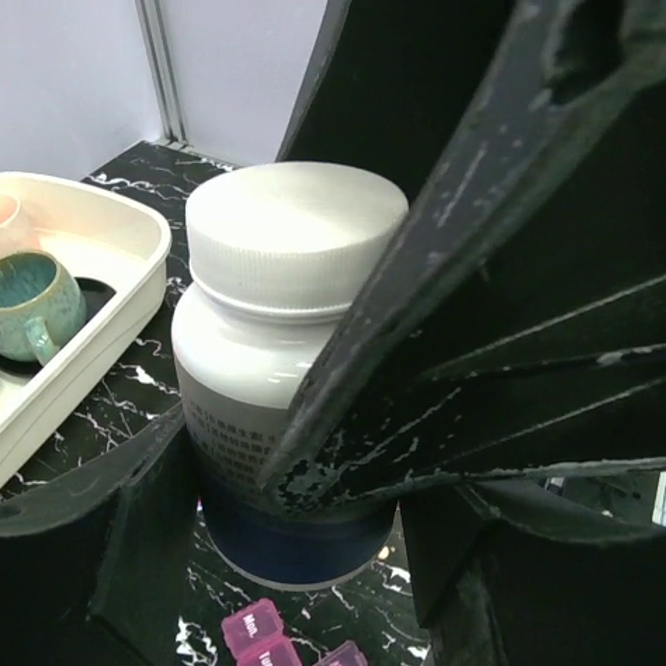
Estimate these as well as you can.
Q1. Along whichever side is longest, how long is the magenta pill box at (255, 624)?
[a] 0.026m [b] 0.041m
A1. b

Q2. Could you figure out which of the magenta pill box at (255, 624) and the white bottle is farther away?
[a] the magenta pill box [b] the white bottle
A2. a

